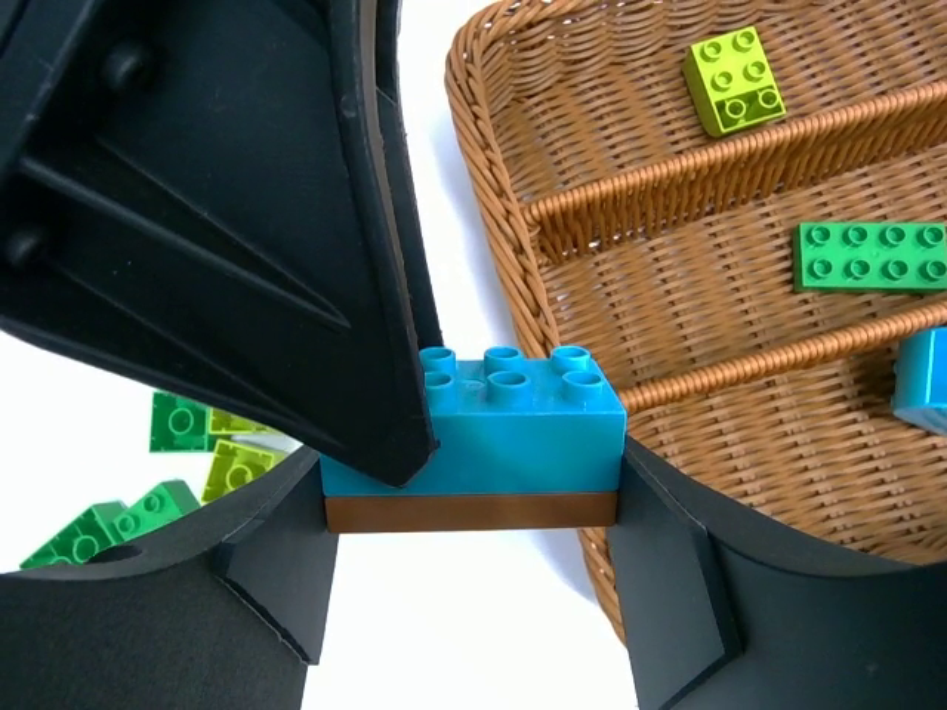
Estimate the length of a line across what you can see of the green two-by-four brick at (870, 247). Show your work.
True span ≈ 3.0 cm
Edges: (870, 224), (870, 289)
Span in the image = 289 − 224 = 65 px
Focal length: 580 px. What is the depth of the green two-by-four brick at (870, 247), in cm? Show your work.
Depth = focal length × true span / span in the image = 580 × 3.0 / 65 = 26.8 cm
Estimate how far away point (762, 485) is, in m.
0.262
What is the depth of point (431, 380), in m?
0.128
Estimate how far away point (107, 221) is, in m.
0.084
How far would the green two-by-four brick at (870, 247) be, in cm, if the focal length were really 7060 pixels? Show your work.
Depth = focal length × true span / span in the image = 7060 × 3.0 / 65 = 325.8 cm
